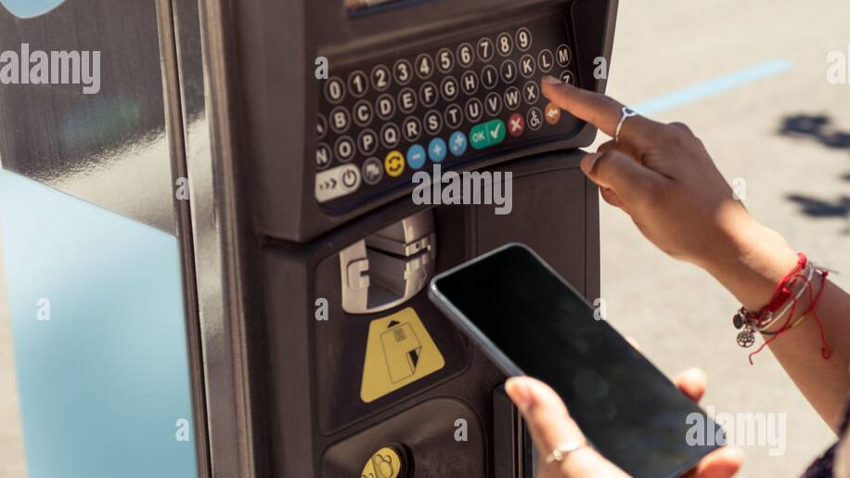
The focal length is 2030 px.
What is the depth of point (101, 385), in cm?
109.0
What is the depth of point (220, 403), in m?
1.010
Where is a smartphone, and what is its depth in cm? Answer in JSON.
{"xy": [577, 362], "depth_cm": 98.0}
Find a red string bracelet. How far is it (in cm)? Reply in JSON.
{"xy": [786, 309], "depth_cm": 104.7}
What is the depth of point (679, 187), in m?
1.053
